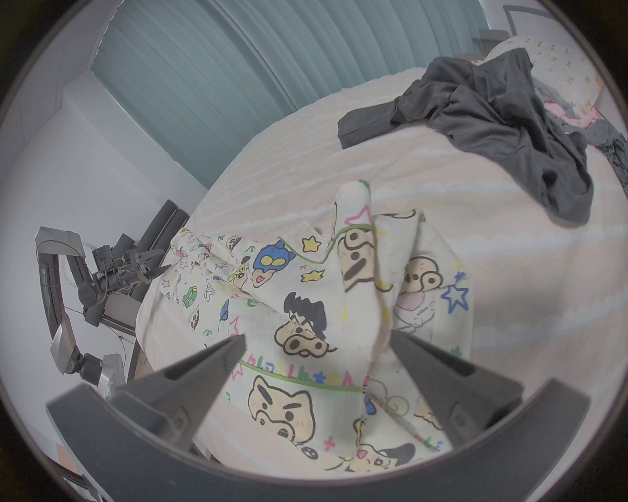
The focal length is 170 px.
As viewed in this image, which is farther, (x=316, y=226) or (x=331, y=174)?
(x=331, y=174)

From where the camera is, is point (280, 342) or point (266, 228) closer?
point (280, 342)

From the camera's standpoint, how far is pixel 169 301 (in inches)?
13.32

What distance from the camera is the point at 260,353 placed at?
110mm

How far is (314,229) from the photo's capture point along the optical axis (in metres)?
0.213

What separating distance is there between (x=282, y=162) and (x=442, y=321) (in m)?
0.475

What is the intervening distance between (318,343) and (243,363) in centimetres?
6.3

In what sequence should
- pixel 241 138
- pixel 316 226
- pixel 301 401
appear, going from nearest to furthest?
pixel 301 401 < pixel 316 226 < pixel 241 138

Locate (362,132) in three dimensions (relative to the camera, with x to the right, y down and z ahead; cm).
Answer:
(8.8, -21.6, 26.3)

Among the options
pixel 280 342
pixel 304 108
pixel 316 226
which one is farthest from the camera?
pixel 304 108

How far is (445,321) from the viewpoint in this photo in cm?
9.9

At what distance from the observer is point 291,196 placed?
0.299 metres

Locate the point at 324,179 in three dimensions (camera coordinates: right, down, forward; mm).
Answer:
(18, -123, 274)

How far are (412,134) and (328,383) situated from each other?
1.145 ft

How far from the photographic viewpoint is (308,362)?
0.099m

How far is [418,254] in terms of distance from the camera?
0.112 metres

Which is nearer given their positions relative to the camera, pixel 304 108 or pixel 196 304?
pixel 196 304

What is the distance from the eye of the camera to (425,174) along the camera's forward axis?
170 mm

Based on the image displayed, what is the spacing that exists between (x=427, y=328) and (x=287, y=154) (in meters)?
0.513

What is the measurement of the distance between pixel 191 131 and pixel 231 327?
224.6 centimetres

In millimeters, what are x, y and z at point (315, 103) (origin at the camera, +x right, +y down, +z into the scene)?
(8, -900, 820)

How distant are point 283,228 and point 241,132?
1.759 m

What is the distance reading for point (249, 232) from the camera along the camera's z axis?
298 millimetres
